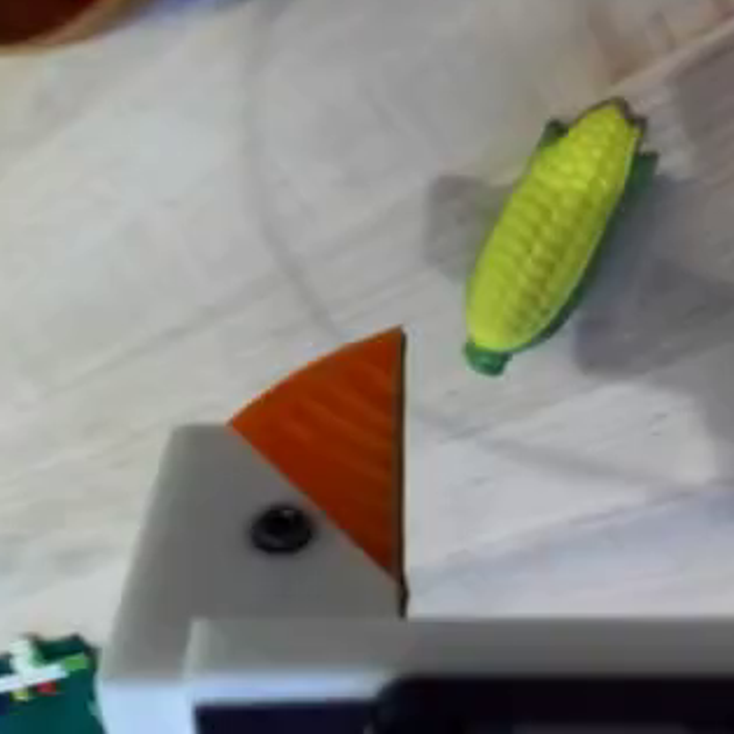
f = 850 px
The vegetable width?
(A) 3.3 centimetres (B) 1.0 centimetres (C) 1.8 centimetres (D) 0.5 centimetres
A

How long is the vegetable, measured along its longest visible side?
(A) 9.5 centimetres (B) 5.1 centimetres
A

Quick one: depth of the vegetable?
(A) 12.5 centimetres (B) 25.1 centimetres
B

